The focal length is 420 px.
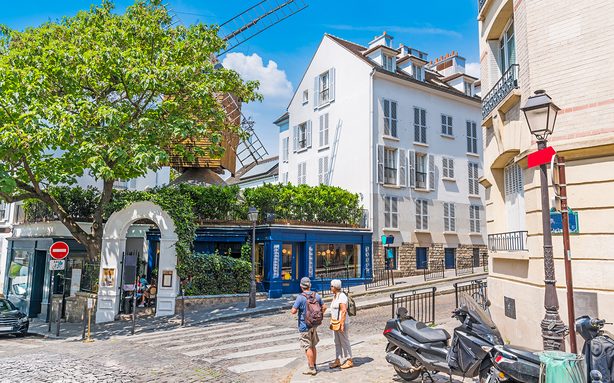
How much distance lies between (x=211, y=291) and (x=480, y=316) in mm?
13027

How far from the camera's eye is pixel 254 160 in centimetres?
2977

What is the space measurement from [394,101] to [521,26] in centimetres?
1615

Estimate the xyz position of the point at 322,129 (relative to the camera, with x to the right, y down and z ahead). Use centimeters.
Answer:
(103, -412, 2796)

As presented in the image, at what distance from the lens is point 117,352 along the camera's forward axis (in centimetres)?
1005

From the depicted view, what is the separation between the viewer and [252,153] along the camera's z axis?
96.1 feet

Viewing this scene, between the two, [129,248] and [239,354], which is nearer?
[239,354]

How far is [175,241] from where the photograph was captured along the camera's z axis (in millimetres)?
16102

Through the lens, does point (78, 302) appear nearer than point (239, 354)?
No

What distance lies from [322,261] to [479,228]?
1266 cm

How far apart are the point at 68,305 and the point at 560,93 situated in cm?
1744

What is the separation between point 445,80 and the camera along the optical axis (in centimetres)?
3058

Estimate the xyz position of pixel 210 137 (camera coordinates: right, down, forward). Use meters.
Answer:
(-3.49, -1.96, 15.25)

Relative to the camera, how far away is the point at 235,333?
12.1m

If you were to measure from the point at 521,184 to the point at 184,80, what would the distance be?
1099 cm

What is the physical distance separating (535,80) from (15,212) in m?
26.0

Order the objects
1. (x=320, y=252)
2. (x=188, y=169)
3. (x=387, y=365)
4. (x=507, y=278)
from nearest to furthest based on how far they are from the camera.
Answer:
(x=387, y=365)
(x=507, y=278)
(x=320, y=252)
(x=188, y=169)

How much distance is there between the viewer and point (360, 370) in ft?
25.4

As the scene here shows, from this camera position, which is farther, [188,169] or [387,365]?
[188,169]

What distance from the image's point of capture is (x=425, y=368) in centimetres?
656

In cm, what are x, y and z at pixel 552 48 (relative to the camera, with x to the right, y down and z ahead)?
(498, -291, 865)

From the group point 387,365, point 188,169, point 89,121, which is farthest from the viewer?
point 188,169

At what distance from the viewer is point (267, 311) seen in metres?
16.0
